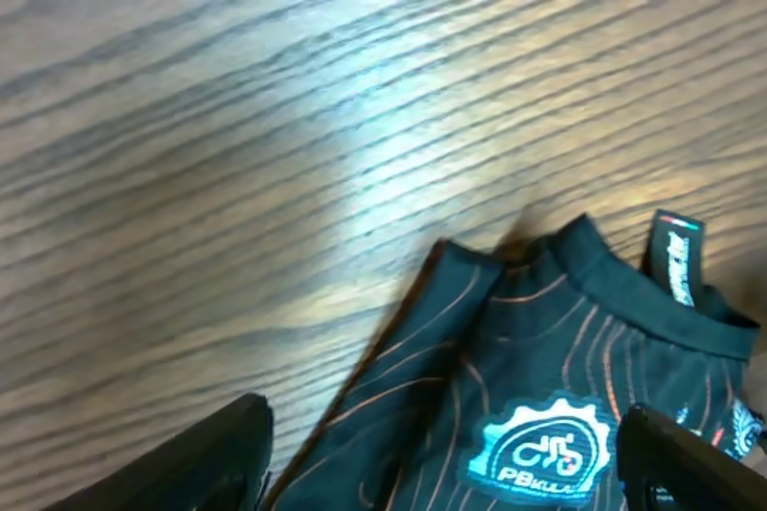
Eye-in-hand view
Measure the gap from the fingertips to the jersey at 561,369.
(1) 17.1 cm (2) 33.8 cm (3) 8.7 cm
3
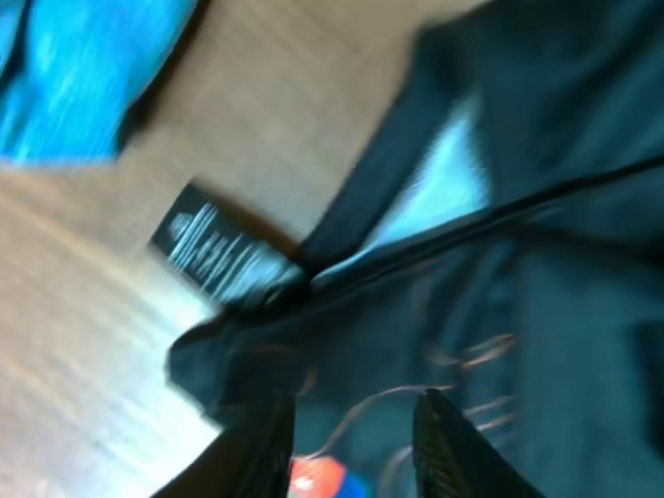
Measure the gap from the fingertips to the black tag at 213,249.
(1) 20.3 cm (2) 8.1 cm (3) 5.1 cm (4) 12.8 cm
2
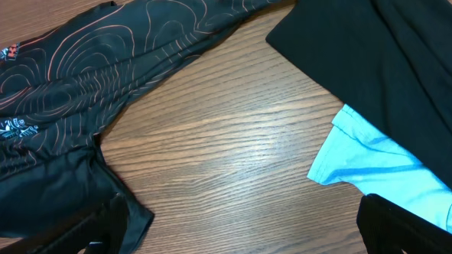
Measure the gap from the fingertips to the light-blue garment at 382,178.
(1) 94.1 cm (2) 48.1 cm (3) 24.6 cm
3
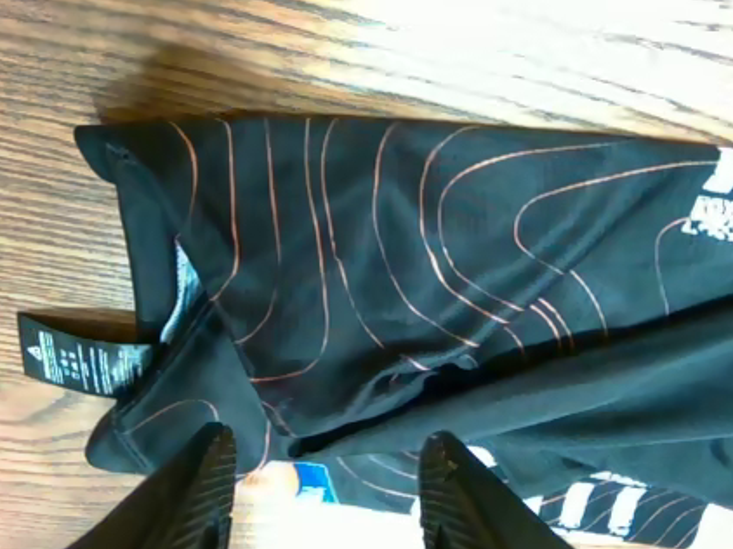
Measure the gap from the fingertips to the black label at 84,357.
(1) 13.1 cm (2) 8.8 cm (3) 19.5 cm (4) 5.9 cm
1
